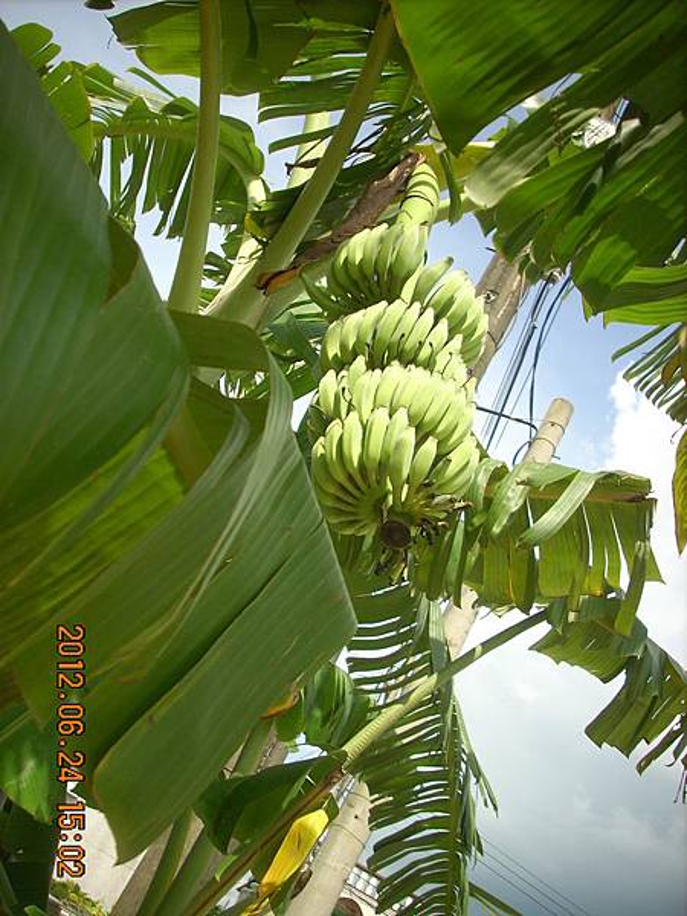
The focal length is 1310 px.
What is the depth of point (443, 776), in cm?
334.8
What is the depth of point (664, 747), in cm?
359.7
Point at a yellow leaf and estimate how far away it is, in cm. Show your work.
Location: (290, 855)
Edge pixels: (248, 915), (322, 809)
Apparent size = sqrt((322 - 248)**2 + (915 - 809)**2) = 129 px
True size ~ 25.0 cm
Depth = focal length * true size / apparent size = 1310 * 25.0 / 129 = 253.9 cm
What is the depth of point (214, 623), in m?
1.640
